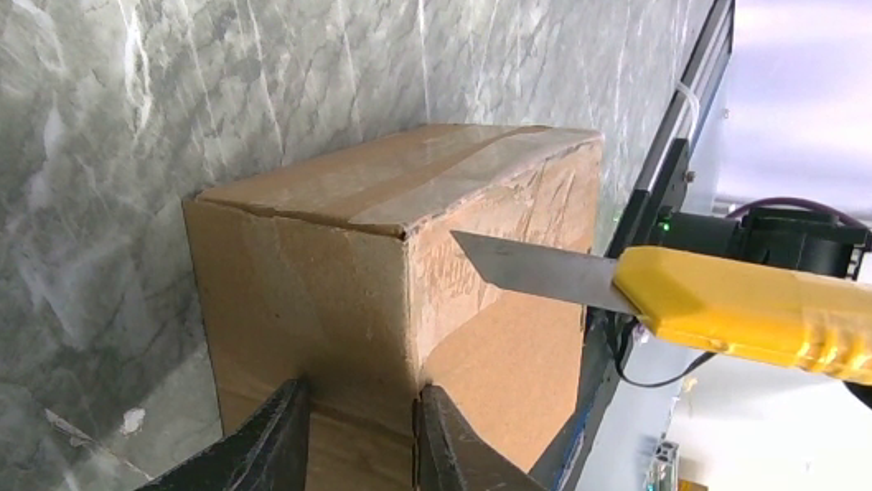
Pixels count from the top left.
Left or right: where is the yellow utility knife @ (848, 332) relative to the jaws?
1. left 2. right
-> 2.
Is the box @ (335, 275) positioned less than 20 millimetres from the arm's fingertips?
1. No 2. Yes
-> 1.
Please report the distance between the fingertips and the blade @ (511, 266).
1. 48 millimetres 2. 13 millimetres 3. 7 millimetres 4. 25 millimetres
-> 1.
